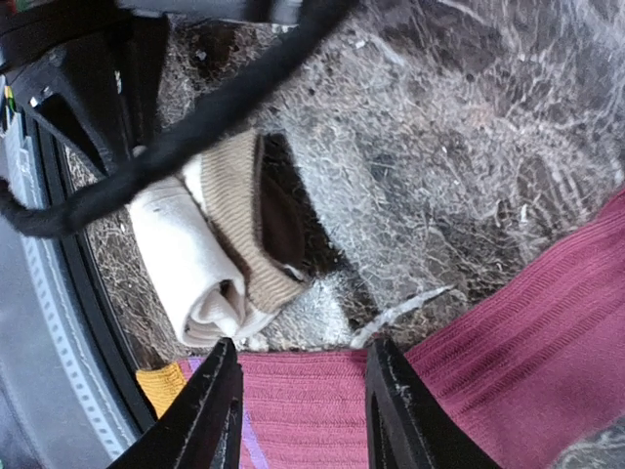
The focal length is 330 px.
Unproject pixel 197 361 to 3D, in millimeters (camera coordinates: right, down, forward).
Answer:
(-52, 63, 154)

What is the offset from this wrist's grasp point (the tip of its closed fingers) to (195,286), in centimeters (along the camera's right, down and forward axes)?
(-3.7, -1.3, 2.5)

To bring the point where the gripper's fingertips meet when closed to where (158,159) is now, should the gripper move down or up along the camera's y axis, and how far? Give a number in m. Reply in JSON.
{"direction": "up", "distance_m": 0.041}

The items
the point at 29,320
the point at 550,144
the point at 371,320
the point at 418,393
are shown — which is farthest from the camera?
the point at 29,320

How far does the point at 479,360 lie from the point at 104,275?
210 mm

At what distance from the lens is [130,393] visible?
0.635ft

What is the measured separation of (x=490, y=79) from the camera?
94 mm

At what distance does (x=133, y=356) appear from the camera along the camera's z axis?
185 mm

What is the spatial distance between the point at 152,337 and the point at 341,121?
6.00 inches

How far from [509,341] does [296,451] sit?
106 mm

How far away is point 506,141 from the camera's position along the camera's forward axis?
0.310ft

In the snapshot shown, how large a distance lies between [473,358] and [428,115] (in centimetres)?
8.5

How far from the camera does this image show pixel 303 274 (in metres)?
0.123

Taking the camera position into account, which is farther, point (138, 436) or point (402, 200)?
point (138, 436)

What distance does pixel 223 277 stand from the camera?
4.26 inches

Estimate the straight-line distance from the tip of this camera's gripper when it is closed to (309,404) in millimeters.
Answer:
65

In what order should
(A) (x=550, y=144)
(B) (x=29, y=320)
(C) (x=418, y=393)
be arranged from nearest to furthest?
(C) (x=418, y=393), (A) (x=550, y=144), (B) (x=29, y=320)

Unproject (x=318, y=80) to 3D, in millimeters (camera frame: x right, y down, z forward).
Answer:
(6, -59, 119)

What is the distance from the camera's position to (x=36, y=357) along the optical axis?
0.878 ft

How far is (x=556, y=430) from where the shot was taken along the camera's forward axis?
8.7cm

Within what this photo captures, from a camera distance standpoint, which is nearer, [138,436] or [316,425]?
[316,425]

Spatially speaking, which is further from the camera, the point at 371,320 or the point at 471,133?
the point at 371,320

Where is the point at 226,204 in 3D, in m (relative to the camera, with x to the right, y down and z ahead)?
(-0.028, -0.011, 0.120)

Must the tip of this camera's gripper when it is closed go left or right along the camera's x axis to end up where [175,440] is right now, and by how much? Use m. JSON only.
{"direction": "left", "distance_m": 0.021}

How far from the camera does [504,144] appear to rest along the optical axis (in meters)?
0.095

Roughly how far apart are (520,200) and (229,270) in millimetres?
101

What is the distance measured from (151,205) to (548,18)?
0.167m
